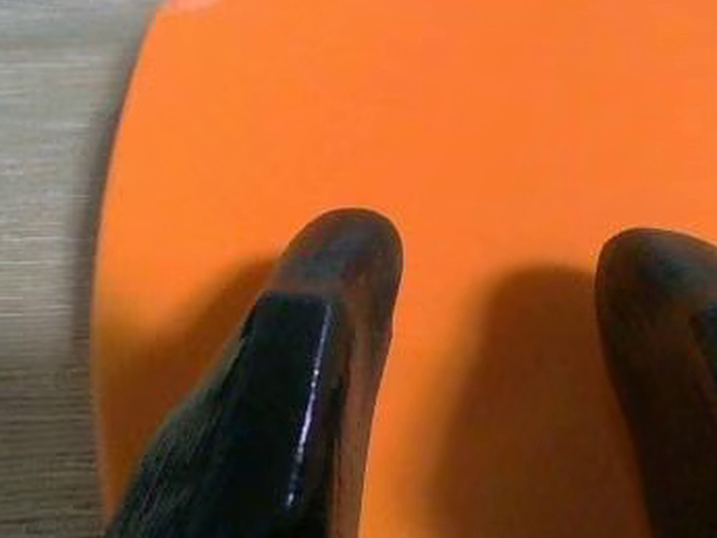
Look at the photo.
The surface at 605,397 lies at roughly 10 centimeters from the camera.
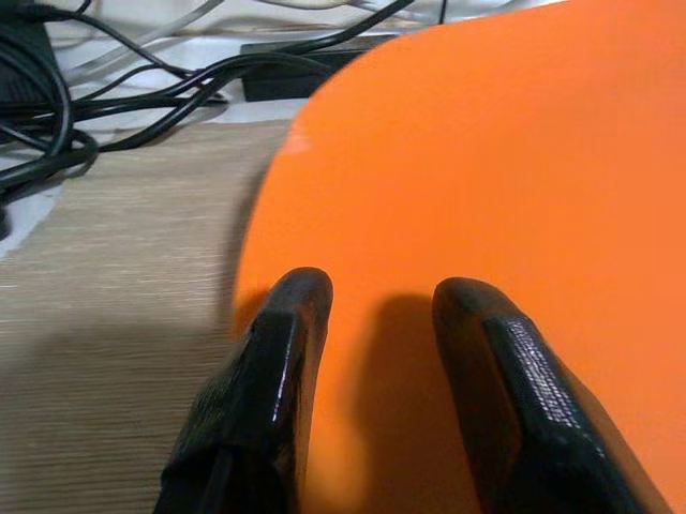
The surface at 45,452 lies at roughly 11 centimeters from the camera.
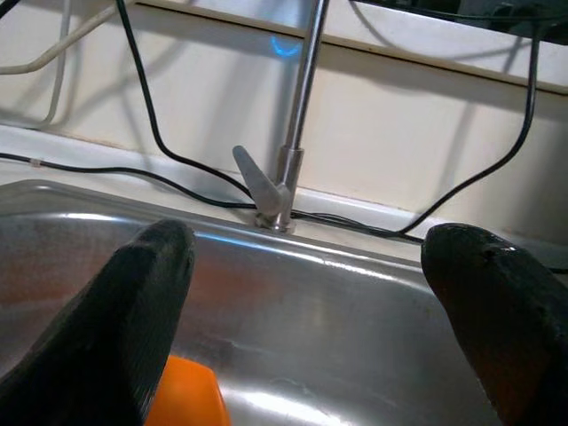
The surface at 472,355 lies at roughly 8 centimeters from the camera.
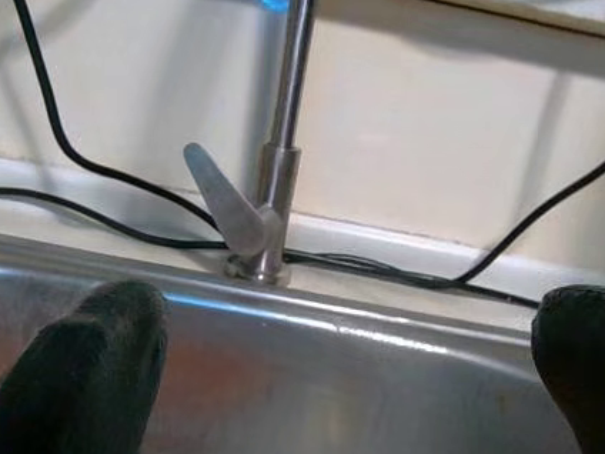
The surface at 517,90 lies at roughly 42 centimeters from the camera.
